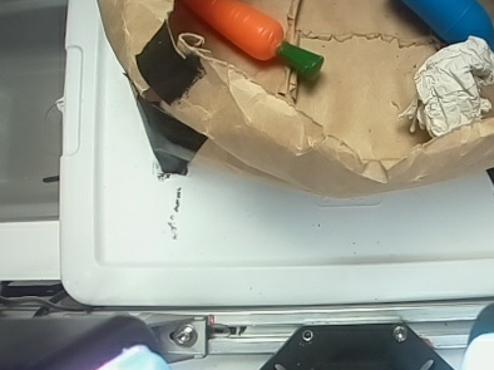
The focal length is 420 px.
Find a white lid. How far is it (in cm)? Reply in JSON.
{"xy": [331, 236], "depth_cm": 28.9}
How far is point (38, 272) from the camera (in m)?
0.308
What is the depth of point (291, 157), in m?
0.175
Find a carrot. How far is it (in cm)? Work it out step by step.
Pixel: (240, 21)
Opposite edges: (237, 45), (261, 12)
Span in the image = √((261 - 237)² + (45 - 12)²) = 41 px
True span ≈ 2.7 cm
Distance = focal length · true span / span in the image = 420 · 2.7 / 41 = 27.7 cm
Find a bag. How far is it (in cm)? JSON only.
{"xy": [295, 146], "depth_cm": 16.9}
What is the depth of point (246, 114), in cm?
17.2
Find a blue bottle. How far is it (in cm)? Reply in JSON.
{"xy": [450, 8], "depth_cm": 26.4}
